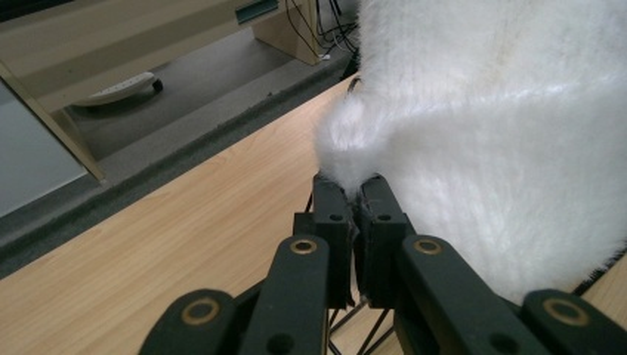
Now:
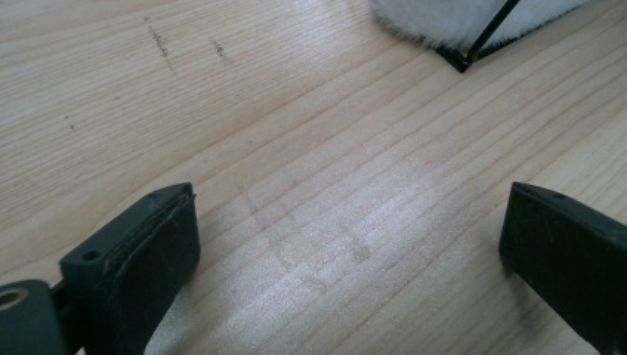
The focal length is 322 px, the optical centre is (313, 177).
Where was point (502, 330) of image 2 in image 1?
out of view
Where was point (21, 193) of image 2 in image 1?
out of view
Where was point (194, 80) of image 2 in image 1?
out of view
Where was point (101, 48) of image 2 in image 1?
out of view
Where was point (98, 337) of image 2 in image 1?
on the gripper
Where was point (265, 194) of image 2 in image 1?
out of view
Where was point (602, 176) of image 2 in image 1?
out of view
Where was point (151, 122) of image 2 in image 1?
out of view
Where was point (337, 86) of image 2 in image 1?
out of view
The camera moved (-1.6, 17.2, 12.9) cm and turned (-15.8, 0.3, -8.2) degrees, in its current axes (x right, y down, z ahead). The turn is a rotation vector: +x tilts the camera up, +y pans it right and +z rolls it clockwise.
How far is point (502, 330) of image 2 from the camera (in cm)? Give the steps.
Same point in image 1: out of view, so can't triangulate
Depth: about 9.0 cm
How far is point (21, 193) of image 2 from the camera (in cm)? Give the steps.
Same point in image 1: out of view, so can't triangulate
Depth: about 11.1 cm
